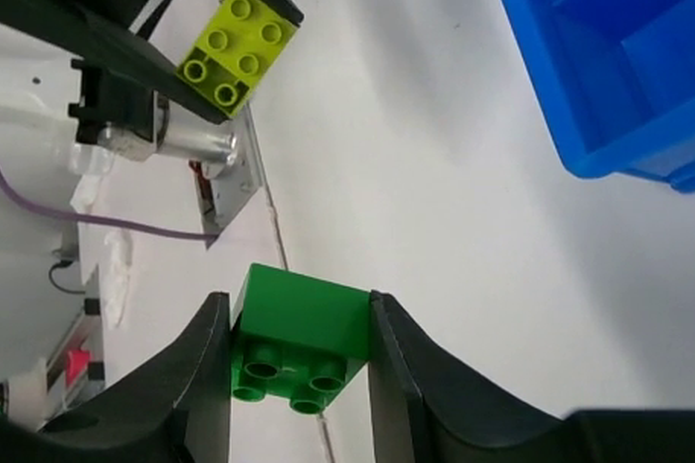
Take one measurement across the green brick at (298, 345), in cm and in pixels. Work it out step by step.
True size: about 3.2 cm
Edges: (287, 399), (314, 277)
Size in the image = sqrt((314 - 287)^2 + (399 - 277)^2) = 125 px
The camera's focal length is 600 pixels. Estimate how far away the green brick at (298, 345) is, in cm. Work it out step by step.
Depth = focal length * true size / size in the image = 600 * 3.2 / 125 = 15.4 cm
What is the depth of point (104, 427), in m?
0.070
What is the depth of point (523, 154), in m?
0.344
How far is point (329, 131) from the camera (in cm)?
50.7
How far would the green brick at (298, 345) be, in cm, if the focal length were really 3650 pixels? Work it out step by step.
Depth = focal length * true size / size in the image = 3650 * 3.2 / 125 = 93.4 cm
